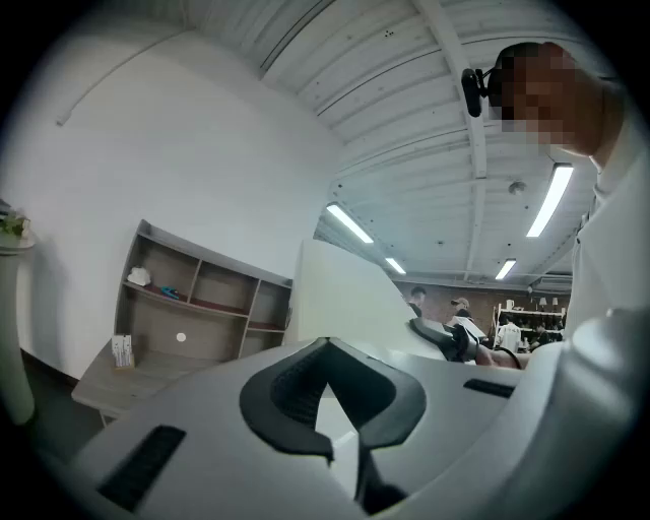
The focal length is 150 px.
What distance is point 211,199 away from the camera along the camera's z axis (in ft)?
2.275

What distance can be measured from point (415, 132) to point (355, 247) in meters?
3.336

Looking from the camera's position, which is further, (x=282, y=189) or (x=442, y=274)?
(x=442, y=274)

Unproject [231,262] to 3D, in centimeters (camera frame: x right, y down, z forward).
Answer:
(-52.4, 0.9, 76.9)

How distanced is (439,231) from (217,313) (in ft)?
11.333

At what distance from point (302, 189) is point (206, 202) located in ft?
2.279

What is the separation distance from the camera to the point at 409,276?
5.087 metres

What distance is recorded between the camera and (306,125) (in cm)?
115.4

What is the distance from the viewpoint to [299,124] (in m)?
1.097

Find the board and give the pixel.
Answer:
(339, 294)

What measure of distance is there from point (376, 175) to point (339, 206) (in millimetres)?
672

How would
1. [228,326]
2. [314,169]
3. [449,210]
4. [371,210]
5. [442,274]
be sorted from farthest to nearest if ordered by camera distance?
[442,274] → [371,210] → [449,210] → [314,169] → [228,326]

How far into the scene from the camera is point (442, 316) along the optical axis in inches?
159.74

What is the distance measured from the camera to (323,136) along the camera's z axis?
1.312 metres

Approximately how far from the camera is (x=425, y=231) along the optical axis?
2.720m

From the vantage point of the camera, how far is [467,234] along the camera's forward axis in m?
2.312

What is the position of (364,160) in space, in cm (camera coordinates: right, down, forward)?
(48.3, -127.4, 172.1)

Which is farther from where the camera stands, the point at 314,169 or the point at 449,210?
the point at 449,210
